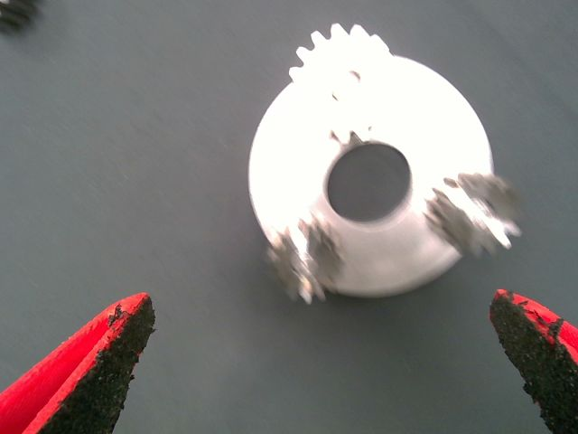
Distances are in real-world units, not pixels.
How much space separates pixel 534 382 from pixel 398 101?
13.9cm

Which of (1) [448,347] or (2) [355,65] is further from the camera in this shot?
(1) [448,347]

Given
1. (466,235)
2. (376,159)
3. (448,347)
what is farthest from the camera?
(448,347)

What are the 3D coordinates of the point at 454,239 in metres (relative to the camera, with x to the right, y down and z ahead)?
(0.083, 0.014, 0.180)

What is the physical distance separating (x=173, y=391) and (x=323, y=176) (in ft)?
0.555

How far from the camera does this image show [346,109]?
7.19 inches

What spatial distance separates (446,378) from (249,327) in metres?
0.134

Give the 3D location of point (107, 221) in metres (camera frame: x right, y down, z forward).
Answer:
(-0.109, 0.006, 0.202)

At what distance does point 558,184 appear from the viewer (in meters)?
0.195

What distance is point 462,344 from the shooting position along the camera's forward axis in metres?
0.221

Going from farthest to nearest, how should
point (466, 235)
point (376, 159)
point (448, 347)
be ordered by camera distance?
point (448, 347) > point (376, 159) > point (466, 235)

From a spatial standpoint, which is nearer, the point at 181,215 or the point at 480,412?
the point at 181,215

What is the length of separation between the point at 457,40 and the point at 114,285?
236 mm

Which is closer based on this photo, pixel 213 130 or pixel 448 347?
pixel 213 130

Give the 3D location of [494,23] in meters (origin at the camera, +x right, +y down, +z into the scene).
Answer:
(0.102, -0.096, 0.174)

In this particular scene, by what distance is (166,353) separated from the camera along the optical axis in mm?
220

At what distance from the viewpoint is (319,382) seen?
9.12 inches

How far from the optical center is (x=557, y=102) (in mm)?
186

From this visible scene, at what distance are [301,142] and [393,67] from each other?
2.39 inches

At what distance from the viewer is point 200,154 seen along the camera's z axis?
0.195m

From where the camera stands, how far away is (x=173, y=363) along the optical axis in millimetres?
221

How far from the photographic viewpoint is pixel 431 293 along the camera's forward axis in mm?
215

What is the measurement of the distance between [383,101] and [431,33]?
0.042 meters
